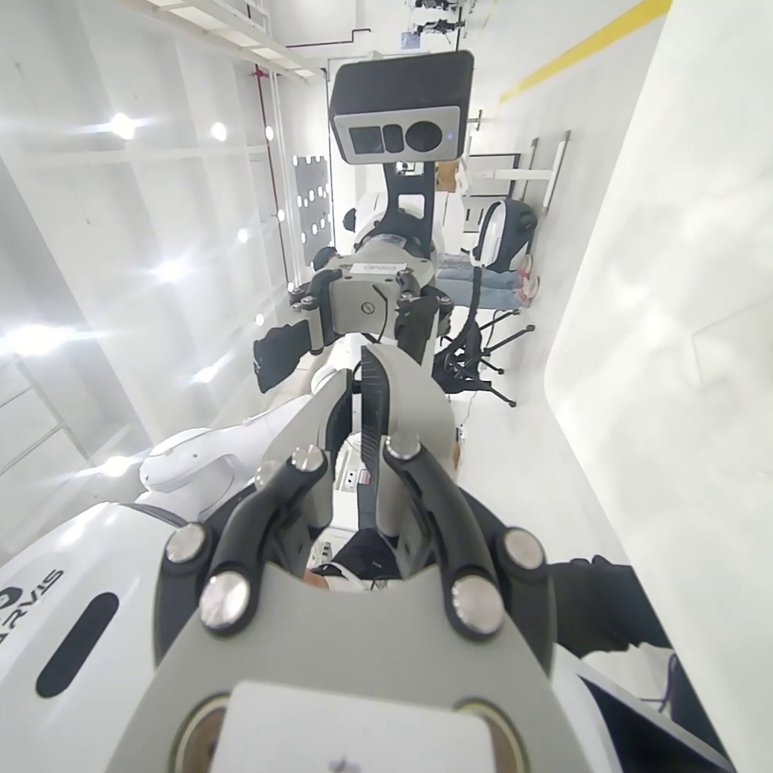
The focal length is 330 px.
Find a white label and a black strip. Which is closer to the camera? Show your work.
White label: at (281, 734), depth ~ 4.6 cm
Black strip: at (93, 621), depth ~ 29.2 cm
Comparison: 4.6 < 29.2
Closer to the camera: white label
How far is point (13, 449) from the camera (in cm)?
309.8
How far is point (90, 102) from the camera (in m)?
3.480
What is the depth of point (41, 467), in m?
3.289
